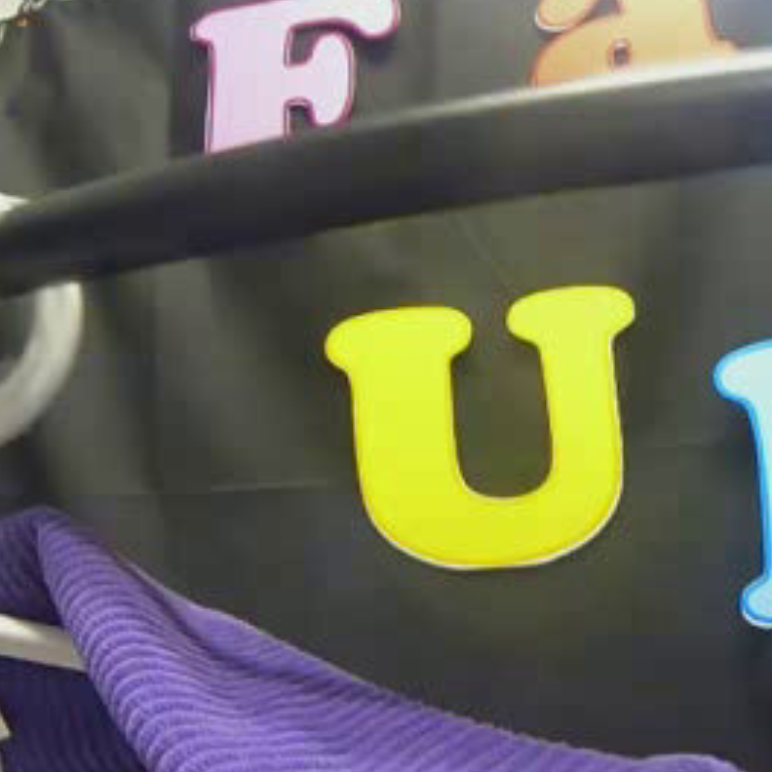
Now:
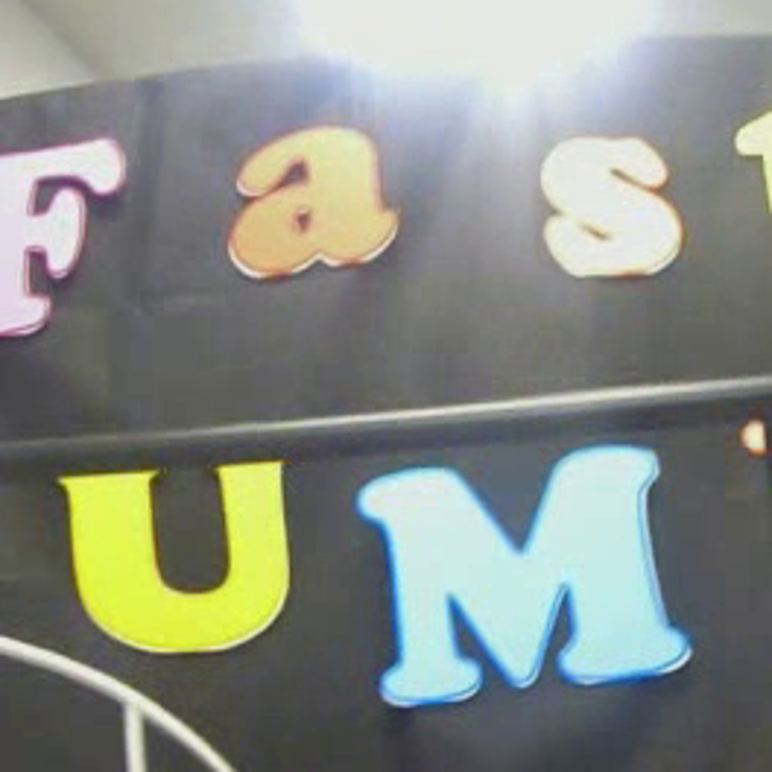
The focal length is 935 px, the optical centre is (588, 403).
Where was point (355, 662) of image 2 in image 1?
[709, 575]
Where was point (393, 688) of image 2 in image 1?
[756, 606]
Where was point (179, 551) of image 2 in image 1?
[488, 445]
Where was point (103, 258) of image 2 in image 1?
[379, 108]
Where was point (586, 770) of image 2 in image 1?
out of view
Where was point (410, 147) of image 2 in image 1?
out of view
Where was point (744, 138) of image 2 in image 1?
out of view
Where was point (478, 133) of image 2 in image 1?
out of view
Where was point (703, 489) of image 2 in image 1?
out of view
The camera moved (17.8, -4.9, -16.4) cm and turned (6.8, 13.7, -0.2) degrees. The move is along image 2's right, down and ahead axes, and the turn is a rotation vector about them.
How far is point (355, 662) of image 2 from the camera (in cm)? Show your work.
Same point in image 1: (709, 575)
Lens distortion: too large to triangulate
Estimated depth ≈ 101.1 cm
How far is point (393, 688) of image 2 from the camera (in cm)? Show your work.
Same point in image 1: (756, 606)
Lens distortion: too large to triangulate
Estimated depth ≈ 100.4 cm
